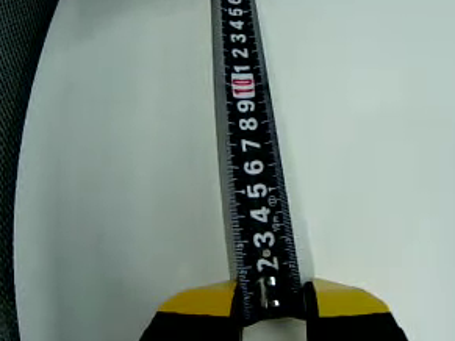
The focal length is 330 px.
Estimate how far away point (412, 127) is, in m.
0.152
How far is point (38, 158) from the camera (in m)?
0.155
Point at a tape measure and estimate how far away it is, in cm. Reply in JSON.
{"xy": [257, 207], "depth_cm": 12.1}
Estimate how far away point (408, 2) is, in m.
0.186
